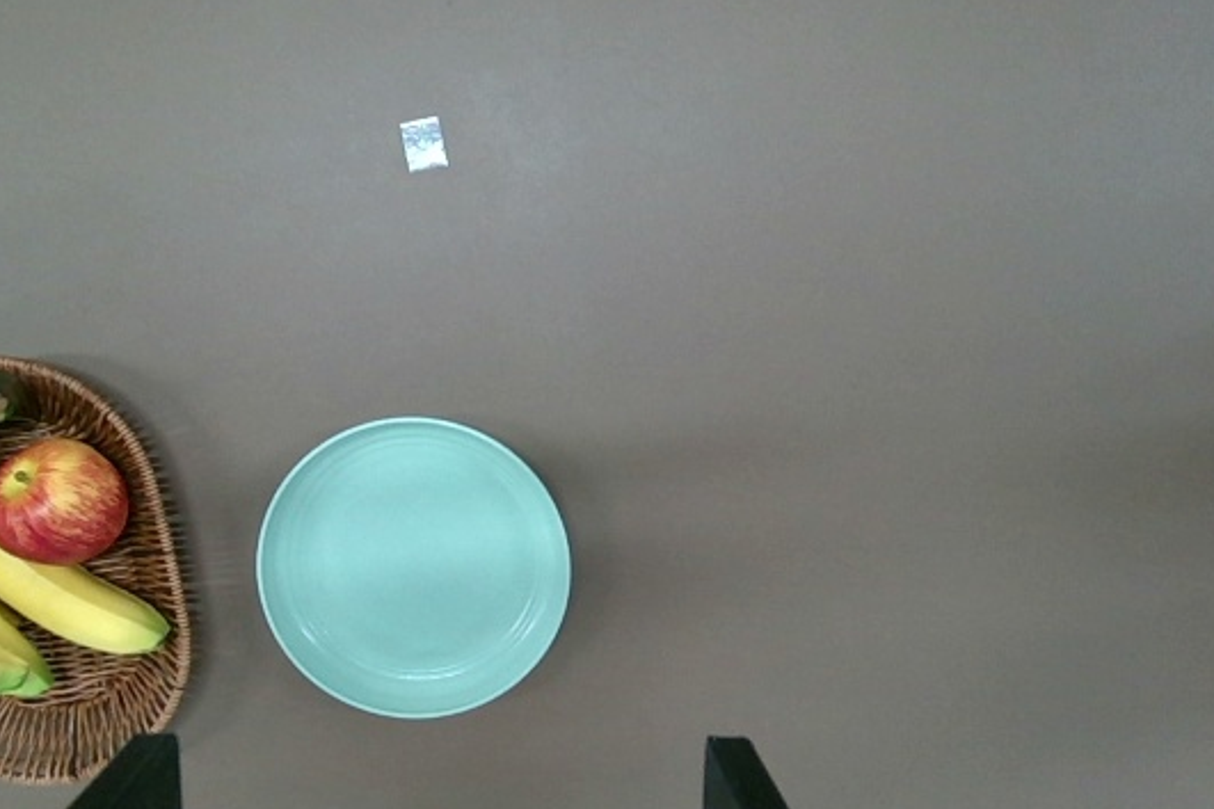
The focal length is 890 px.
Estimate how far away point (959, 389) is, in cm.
56.4
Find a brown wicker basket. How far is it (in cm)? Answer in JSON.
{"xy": [60, 737], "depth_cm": 58.6}
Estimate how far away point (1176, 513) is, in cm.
57.7
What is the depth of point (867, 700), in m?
0.599
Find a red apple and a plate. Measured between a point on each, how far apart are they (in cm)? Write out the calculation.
Red apple: pixel (53, 503), depth ~ 49.9 cm
Plate: pixel (414, 547), depth ~ 57.9 cm
Gap in the image plane ~ 20.0 cm
Depth gap = 57.9 - 49.9 = 8.0 cm
Straight-line distance = sqrt(gap in the image plane**2 + depth gap**2) = sqrt(20.0**2 + 8.0**2) = 21.5 cm
